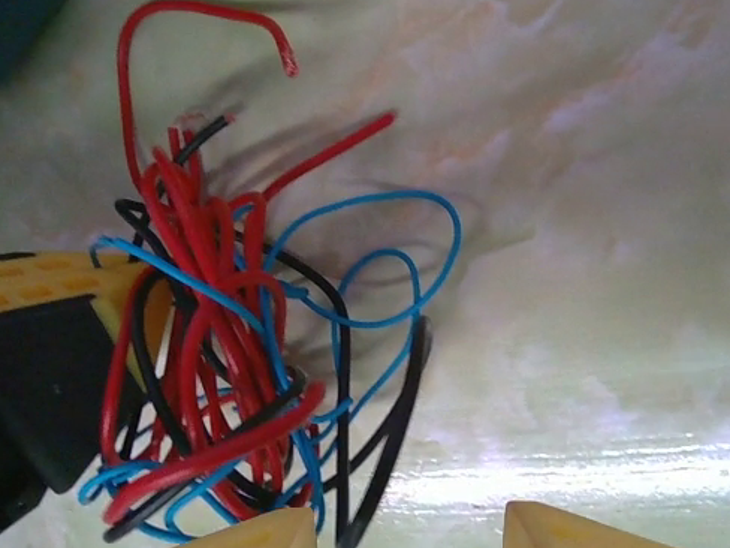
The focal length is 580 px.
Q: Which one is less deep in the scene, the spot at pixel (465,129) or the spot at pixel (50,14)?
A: the spot at pixel (465,129)
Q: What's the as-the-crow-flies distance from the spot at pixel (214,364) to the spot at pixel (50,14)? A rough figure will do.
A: 14 centimetres
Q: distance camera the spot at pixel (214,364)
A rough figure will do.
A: 17 centimetres
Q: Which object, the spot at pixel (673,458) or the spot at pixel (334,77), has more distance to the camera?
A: the spot at pixel (334,77)
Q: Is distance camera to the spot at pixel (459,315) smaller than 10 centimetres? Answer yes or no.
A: no
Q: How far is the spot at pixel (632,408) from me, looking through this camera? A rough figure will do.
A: 15 centimetres
